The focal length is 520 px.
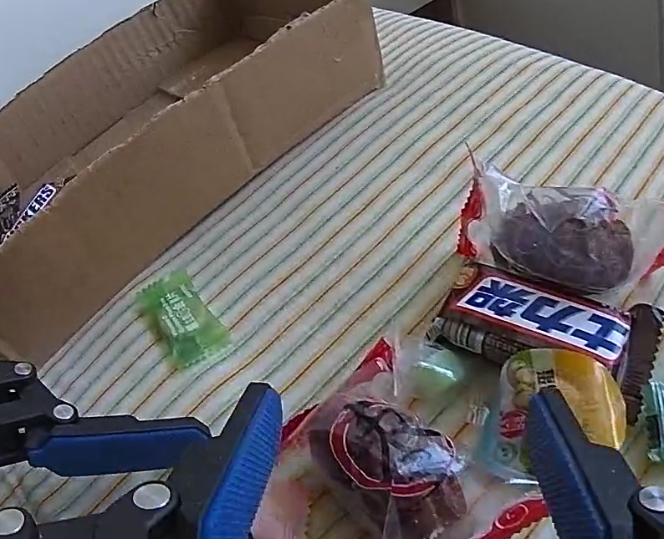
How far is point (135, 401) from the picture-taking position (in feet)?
0.620

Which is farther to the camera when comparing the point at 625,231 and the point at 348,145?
the point at 348,145

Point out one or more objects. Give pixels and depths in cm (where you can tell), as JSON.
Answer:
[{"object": "yellow snack pack", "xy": [575, 396]}, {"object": "open cardboard box", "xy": [195, 149], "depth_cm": 21.8}, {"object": "dark cake", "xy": [395, 475], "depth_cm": 11.8}]

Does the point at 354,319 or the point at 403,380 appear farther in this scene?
the point at 354,319

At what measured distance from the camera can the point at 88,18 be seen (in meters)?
0.375

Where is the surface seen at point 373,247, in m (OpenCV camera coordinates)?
(0.017, -0.009, 0.210)

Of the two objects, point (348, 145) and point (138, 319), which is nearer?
point (138, 319)

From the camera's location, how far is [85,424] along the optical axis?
0.143m

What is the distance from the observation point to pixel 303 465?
0.160 metres

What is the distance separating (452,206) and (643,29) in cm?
48.1

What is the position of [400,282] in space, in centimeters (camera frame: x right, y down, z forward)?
(2.6, 0.5, 19.6)

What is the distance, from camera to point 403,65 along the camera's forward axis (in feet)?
0.954

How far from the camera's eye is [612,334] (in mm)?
141

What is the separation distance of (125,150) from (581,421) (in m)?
0.189

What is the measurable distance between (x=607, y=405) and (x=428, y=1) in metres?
0.656

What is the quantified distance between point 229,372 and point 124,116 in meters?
0.241

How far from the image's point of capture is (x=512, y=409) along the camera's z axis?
0.139m

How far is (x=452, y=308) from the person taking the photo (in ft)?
0.527
